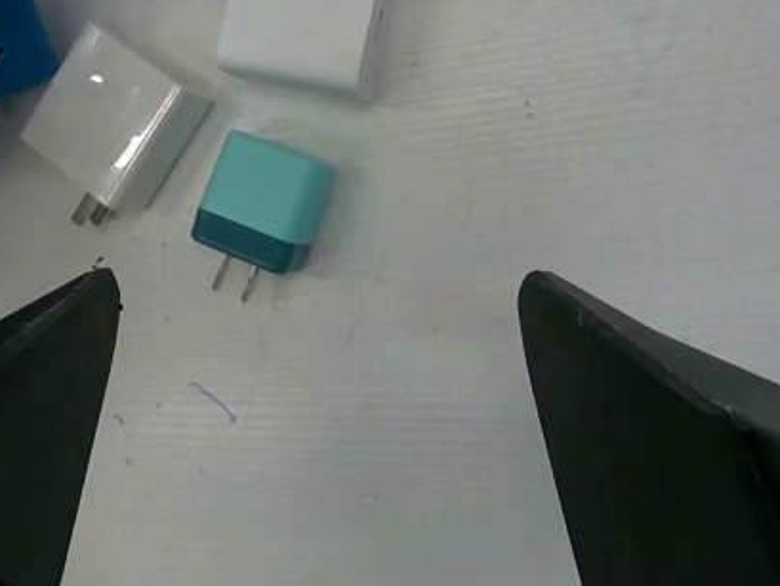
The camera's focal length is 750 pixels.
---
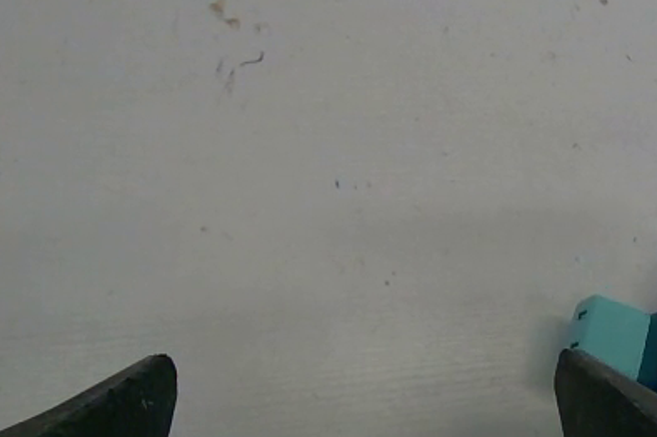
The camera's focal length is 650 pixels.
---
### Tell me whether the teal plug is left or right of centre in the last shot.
right

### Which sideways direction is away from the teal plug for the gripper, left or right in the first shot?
right

